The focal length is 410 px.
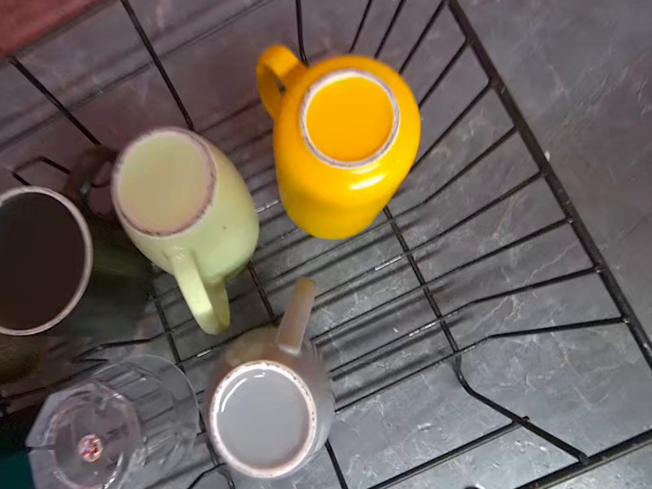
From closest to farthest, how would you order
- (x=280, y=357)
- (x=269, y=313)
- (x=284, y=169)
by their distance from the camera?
(x=280, y=357)
(x=284, y=169)
(x=269, y=313)

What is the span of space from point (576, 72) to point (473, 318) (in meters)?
0.202

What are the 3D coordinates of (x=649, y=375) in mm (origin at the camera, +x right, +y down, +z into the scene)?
(227, 90, 344)

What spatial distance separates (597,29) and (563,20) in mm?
26

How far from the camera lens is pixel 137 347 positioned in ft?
1.043

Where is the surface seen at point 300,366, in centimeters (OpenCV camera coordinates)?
(-1.5, 5.8, 20.8)

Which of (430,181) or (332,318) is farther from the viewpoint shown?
(430,181)

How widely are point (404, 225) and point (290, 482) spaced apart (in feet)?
0.689

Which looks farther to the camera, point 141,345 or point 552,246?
point 552,246

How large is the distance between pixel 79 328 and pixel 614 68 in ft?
1.424

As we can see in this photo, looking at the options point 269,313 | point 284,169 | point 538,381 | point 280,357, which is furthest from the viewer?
point 538,381

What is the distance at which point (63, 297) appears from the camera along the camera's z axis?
203mm

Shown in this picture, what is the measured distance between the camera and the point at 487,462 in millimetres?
325

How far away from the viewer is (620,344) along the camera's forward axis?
346mm

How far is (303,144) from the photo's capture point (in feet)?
0.741

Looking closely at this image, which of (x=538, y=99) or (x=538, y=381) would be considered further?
(x=538, y=99)

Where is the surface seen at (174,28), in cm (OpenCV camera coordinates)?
(-14.0, -18.3, 37.1)

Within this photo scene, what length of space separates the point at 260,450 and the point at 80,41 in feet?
1.238

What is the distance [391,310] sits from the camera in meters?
0.339

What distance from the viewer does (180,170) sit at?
21.3cm

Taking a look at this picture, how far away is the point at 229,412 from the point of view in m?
0.194

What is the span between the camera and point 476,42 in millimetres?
247

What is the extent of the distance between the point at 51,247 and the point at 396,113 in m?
0.199
